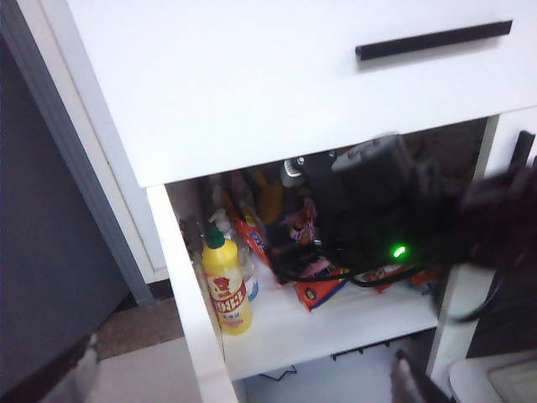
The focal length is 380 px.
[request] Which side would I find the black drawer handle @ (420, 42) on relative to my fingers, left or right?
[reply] For the black drawer handle @ (420, 42), it's right.
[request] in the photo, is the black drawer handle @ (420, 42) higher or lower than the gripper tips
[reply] The black drawer handle @ (420, 42) is higher in the photo.
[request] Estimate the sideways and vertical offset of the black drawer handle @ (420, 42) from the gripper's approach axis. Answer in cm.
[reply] It's 13.6 cm to the right and 3.9 cm up in the gripper's frame.
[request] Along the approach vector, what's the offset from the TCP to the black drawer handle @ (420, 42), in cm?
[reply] Roughly 30.6 cm ahead of the tips.
